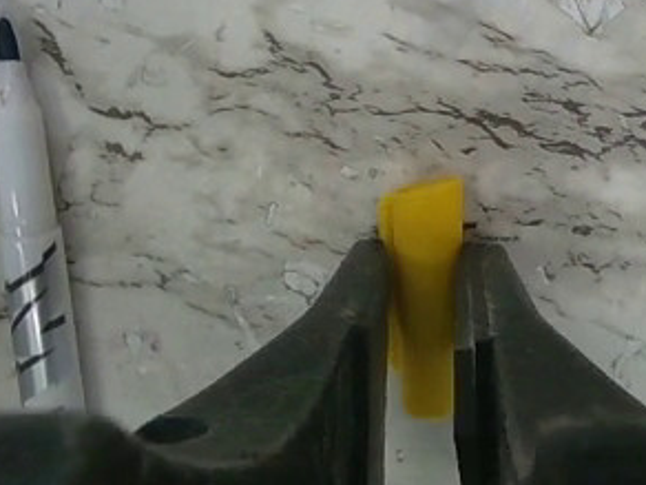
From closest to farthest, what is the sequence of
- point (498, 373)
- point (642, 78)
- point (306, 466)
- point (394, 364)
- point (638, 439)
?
point (638, 439), point (306, 466), point (498, 373), point (642, 78), point (394, 364)

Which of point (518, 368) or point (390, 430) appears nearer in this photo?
point (518, 368)

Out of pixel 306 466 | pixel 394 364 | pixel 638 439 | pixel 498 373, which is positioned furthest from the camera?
pixel 394 364

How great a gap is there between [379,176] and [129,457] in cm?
11.3

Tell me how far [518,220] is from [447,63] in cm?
3.0

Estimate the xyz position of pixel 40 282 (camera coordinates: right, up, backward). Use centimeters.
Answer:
(-4.7, -0.6, -15.9)

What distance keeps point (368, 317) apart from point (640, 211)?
5.9 cm

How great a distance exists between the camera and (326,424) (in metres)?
0.081

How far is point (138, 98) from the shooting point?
0.506ft

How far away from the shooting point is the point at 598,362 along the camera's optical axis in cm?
15.2

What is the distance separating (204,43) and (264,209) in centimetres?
3.0

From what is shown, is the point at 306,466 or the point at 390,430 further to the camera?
the point at 390,430

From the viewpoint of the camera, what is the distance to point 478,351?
98mm

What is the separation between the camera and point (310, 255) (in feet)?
0.515

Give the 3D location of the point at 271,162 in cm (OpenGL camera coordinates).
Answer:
(-0.9, 1.4, -15.3)

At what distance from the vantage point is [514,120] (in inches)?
5.58

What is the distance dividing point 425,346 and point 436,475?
3.0 centimetres

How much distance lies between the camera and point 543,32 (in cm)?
13.6

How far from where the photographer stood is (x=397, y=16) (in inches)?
5.53

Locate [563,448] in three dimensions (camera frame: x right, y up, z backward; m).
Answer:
(0.010, -0.009, -0.037)

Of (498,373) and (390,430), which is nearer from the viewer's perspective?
(498,373)

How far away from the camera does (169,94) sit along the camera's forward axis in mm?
153

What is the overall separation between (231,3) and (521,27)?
48 millimetres
